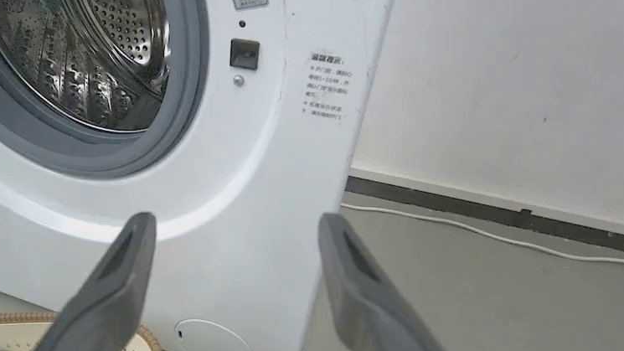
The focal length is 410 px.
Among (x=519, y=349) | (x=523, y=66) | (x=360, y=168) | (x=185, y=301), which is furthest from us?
(x=360, y=168)

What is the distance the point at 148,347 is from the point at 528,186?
0.795 metres

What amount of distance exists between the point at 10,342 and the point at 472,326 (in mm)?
718

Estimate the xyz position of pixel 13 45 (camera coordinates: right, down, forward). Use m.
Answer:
(-0.380, -0.171, 0.471)

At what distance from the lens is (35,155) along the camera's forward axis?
42.0cm

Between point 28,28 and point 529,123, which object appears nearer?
point 28,28

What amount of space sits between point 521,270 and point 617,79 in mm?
369

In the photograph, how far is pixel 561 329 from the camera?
0.775 m

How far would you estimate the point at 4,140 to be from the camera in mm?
417

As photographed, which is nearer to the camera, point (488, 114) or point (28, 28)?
point (28, 28)

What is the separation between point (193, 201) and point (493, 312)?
612mm

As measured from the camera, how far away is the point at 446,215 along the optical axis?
977 millimetres

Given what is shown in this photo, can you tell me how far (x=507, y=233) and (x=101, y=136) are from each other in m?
0.834

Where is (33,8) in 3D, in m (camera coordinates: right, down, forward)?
(-0.373, -0.229, 0.502)

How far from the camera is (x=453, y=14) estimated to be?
772 millimetres

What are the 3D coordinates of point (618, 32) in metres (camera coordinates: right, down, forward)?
(0.475, -0.224, 0.751)

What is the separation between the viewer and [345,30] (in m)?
0.284

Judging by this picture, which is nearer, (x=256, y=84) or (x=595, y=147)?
(x=256, y=84)

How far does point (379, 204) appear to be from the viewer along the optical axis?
3.253 ft

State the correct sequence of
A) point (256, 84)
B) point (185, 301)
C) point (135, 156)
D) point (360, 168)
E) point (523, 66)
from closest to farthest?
point (256, 84), point (135, 156), point (185, 301), point (523, 66), point (360, 168)

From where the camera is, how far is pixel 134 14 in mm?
608

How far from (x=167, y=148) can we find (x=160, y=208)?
7.8 cm

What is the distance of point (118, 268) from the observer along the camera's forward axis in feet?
0.274
